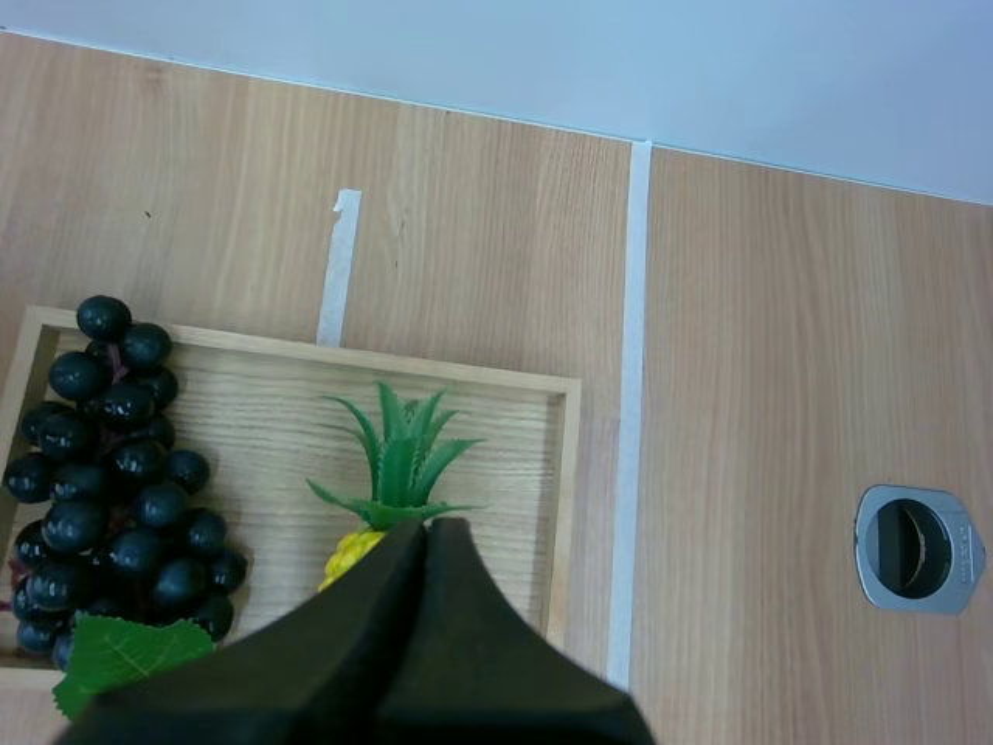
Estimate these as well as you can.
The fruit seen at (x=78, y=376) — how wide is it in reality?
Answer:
0.8 in
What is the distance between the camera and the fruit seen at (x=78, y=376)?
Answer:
9.9 in
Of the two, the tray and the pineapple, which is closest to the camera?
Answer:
the pineapple
